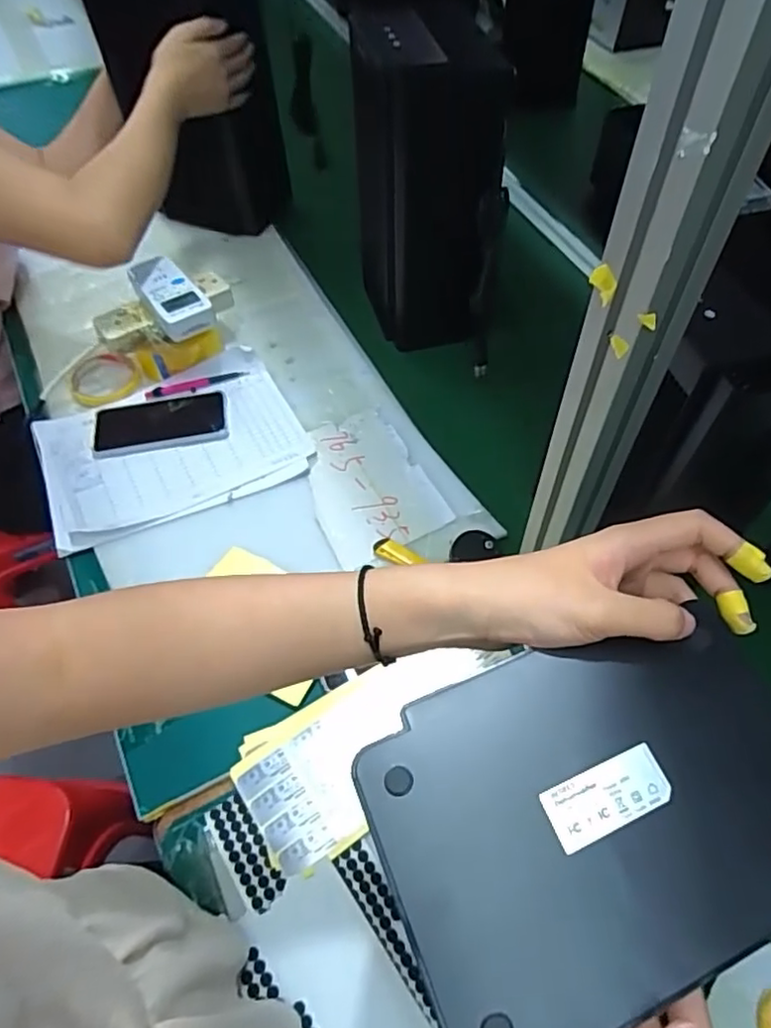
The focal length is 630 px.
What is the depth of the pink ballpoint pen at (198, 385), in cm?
84.5
